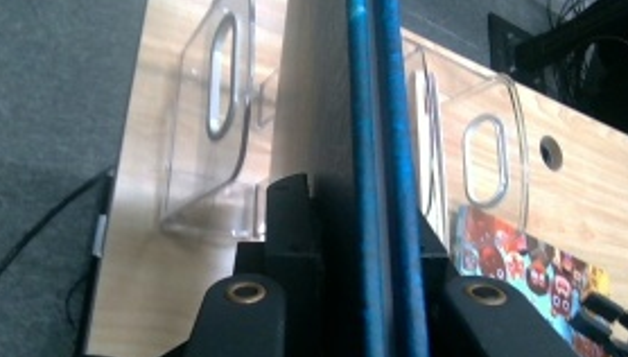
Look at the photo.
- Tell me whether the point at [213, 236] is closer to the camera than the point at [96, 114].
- yes
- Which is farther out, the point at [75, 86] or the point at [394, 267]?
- the point at [75, 86]
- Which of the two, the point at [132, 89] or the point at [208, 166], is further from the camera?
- the point at [132, 89]
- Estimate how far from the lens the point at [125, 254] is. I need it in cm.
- 35.0cm
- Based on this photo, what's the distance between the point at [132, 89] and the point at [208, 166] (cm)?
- 12.4cm
